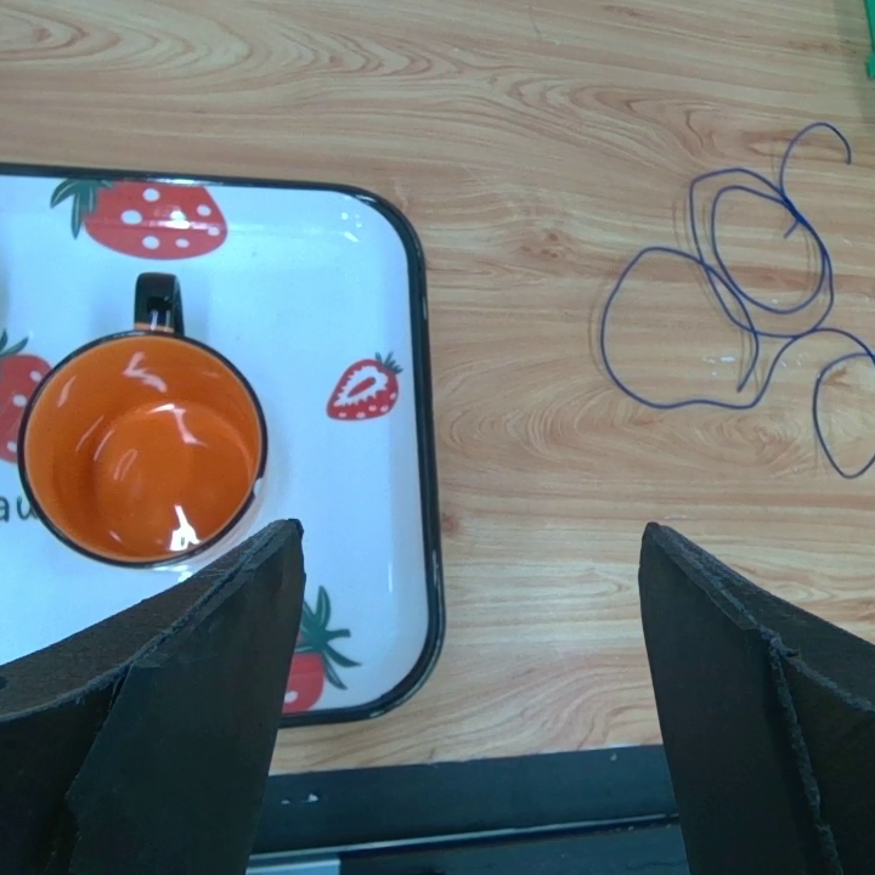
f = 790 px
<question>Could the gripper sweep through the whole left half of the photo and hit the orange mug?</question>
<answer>yes</answer>
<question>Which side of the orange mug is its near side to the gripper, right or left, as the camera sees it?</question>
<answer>right</answer>
